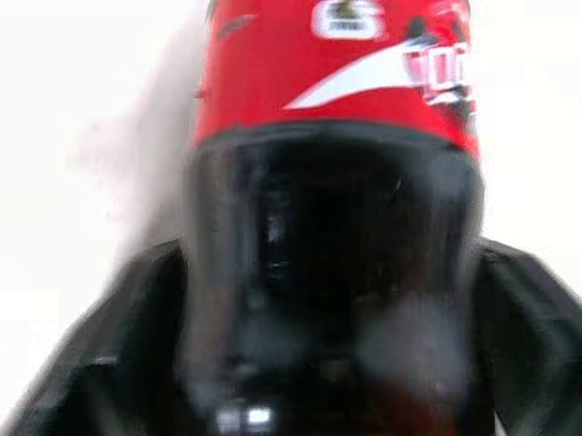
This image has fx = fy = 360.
**Question:** What is the Euclidean distance between the point at (355, 14) and the point at (342, 340)? Measure in metres.
**Answer:** 0.059

**Question:** Please verify whether the lens is less than 0.15 m from the point at (383, 110). (yes/no)
**Answer:** Yes.

**Question:** Any idea how far the point at (383, 110) is from the point at (536, 322)? Measure in metres.
**Answer:** 0.045

**Question:** The point at (355, 14) closer than 0.028 m to the lens? (yes/no)
**Answer:** No.

